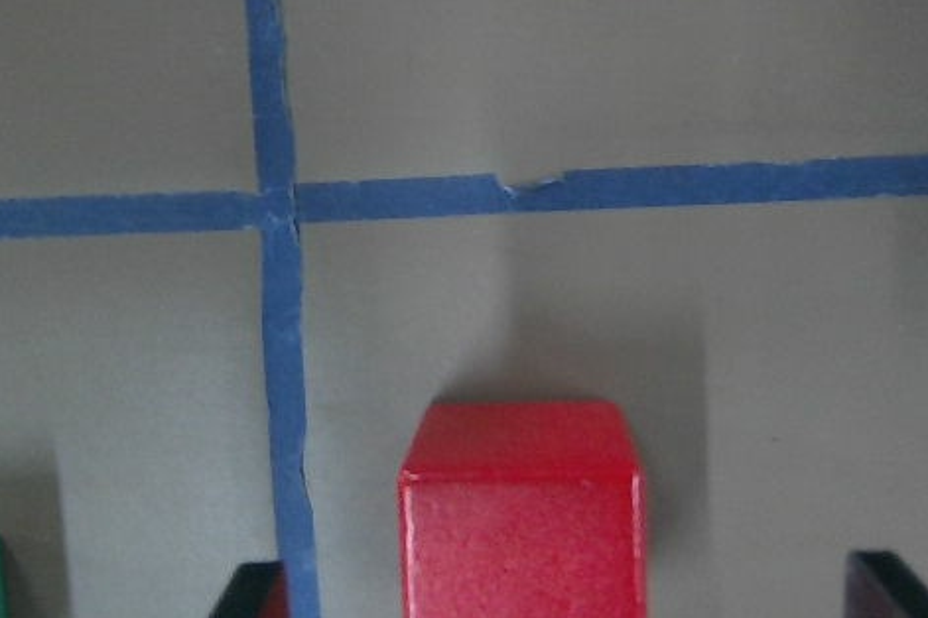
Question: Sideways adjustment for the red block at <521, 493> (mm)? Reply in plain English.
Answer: Roughly 6 mm to the left.

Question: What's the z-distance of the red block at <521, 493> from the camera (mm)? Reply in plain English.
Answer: Roughly 183 mm from the viewpoint.

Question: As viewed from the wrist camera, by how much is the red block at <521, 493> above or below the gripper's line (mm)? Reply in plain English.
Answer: Roughly 6 mm up.

